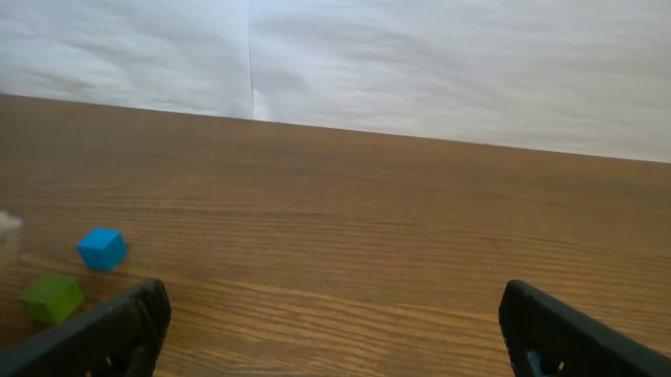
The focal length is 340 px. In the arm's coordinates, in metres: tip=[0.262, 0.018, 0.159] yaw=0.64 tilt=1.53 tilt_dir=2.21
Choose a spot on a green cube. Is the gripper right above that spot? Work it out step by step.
Green cube: pixel (51, 298)
Going straight down, the gripper lands: below the picture
Offset right in the picture: about -0.210 m
Offset up in the picture: about 0.106 m
Picture right, in the arm's axes = (cos(yaw), sin(yaw)) = (cos(0.64), sin(0.64)) = (0.802, 0.597)
Picture up, in the arm's axes = (-sin(yaw), cos(yaw)) = (-0.597, 0.802)
Move = offset right * picture right + offset up * picture up = -0.210 * (0.802, 0.597) + 0.106 * (-0.597, 0.802) = (-0.232, -0.040) m
New position = tip + move = (0.262, 0.018) + (-0.232, -0.040) = (0.030, -0.022) m
Length of the move = sqrt((-0.232)^2 + (-0.040)^2) = 0.235 m
Lined up (within 0.02 m)? 0.235 >= 0.02, so no
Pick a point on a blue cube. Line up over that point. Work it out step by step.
Blue cube: pixel (102, 248)
Going straight down, the gripper lands: below the picture
Offset right in the picture: about -0.209 m
Offset up in the picture: about 0.168 m
Picture right, in the arm's axes = (cos(yaw), sin(yaw)) = (cos(0.64), sin(0.64)) = (0.802, 0.597)
Picture up, in the arm's axes = (-sin(yaw), cos(yaw)) = (-0.597, 0.802)
Move = offset right * picture right + offset up * picture up = -0.209 * (0.802, 0.597) + 0.168 * (-0.597, 0.802) = (-0.268, 0.010) m
New position = tip + move = (0.262, 0.018) + (-0.268, 0.010) = (-0.006, 0.028) m
Length of the move = sqrt((-0.268)^2 + 0.010^2) = 0.268 m
Lined up to begin with (within 0.02 m)? 0.268 >= 0.02, so no
